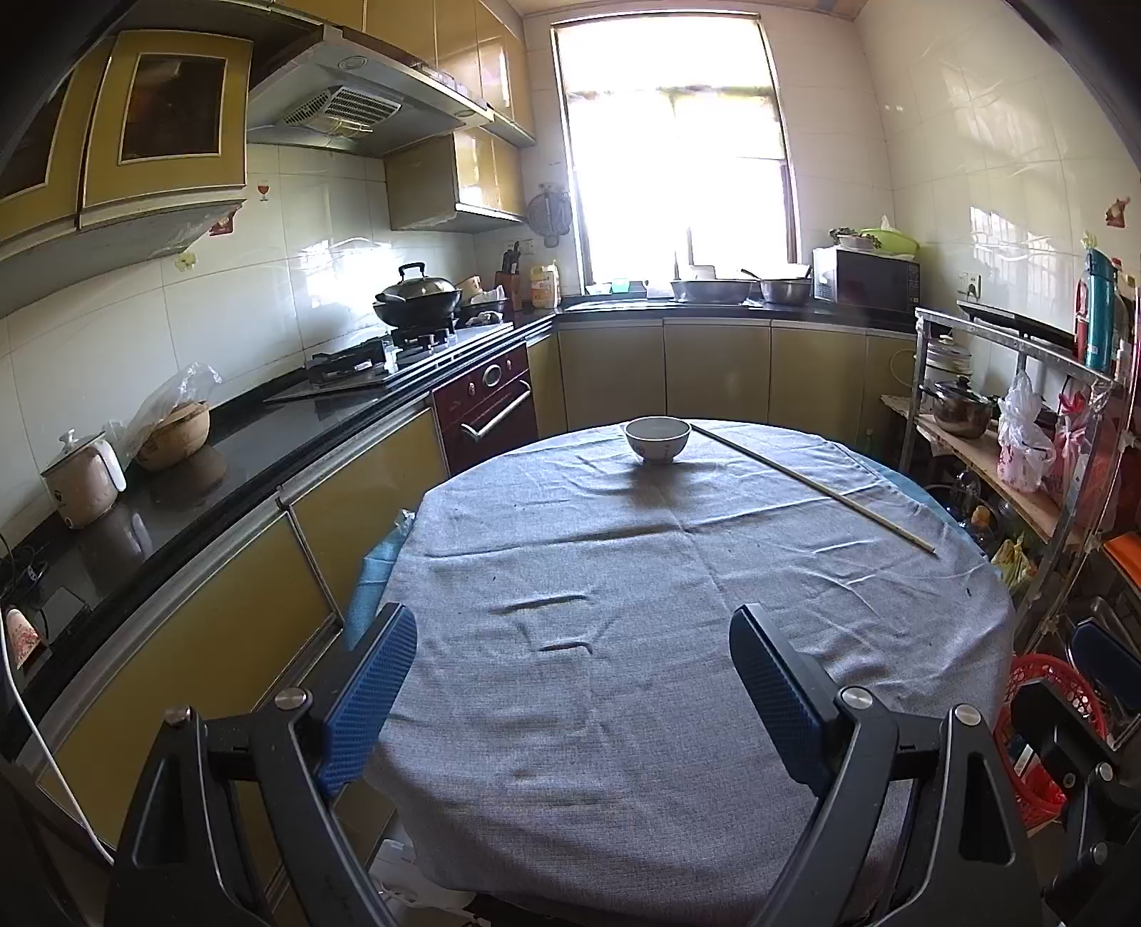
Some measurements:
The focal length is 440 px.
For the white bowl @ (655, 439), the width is 10.1 cm.
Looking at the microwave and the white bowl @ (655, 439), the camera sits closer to the white bowl.
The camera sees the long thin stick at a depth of 54.6 cm.
